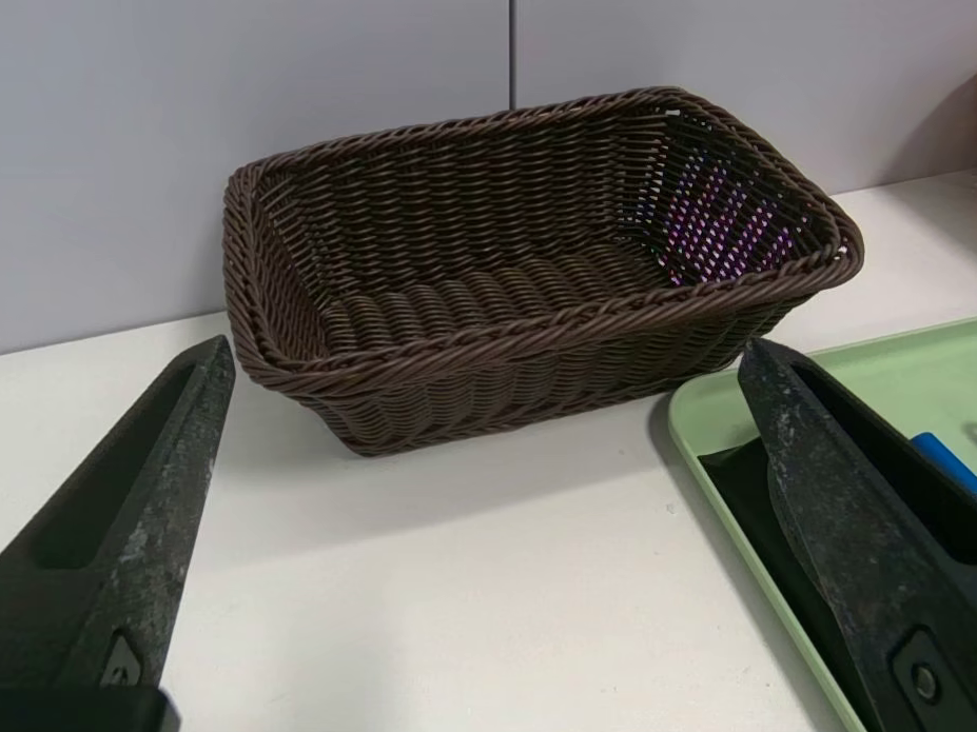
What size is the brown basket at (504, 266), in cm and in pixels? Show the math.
Physical size ≈ 29.5 cm
Opposite edges: (231, 322), (833, 203)
Apparent size = √((833 − 231)² + (322 − 203)²) = 614 px
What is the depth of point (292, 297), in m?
0.413
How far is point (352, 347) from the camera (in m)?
0.425
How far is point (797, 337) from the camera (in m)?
0.409
